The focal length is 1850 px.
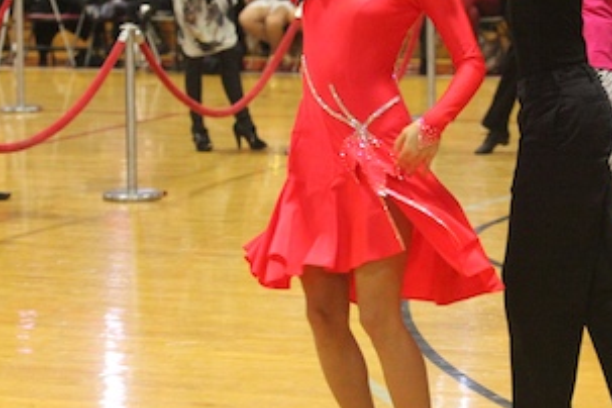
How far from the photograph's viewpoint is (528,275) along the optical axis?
4.92m

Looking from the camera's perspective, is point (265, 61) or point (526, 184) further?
point (265, 61)

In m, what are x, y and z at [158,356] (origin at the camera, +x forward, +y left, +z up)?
(6.88, 0.55, -0.56)

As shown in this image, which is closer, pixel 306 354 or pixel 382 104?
pixel 382 104

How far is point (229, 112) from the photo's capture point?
36.6 ft

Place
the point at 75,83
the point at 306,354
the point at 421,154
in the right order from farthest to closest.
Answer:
the point at 75,83 → the point at 306,354 → the point at 421,154

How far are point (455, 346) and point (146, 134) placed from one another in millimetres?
6330

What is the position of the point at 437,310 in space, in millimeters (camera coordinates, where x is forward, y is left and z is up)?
(7600, -540, -436)

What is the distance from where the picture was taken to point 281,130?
13.1m

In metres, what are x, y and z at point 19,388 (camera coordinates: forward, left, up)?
(6.45, 0.99, -0.64)

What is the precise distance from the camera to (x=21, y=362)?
683 cm

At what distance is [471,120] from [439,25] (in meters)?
8.88

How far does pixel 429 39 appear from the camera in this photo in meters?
13.8

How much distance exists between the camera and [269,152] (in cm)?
1207

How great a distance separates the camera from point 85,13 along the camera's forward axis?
58.2 feet

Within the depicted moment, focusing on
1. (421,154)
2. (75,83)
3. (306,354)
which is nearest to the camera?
(421,154)

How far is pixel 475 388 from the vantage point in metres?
6.32

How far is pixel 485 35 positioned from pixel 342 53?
11.7 meters

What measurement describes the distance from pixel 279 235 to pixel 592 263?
83 centimetres

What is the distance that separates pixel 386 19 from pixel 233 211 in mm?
5225

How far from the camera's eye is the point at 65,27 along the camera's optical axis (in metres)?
18.4

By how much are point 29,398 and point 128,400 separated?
0.34m
